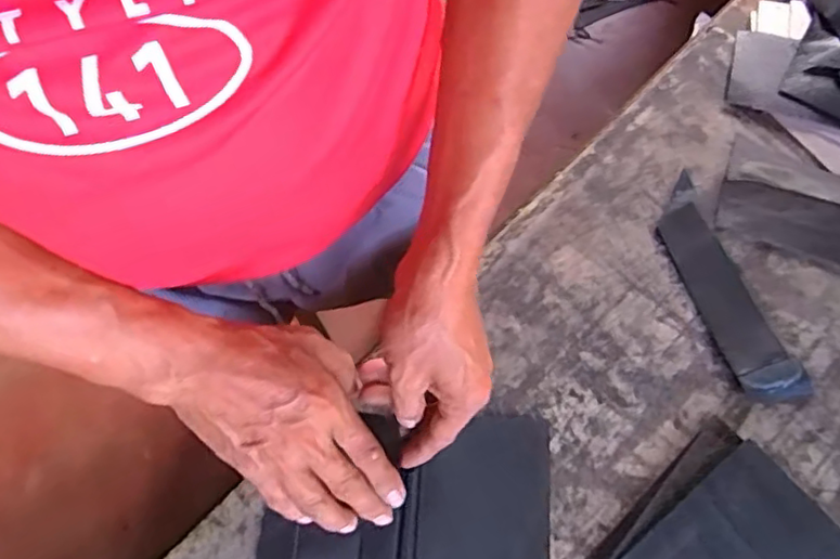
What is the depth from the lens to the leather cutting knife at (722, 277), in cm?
47.6
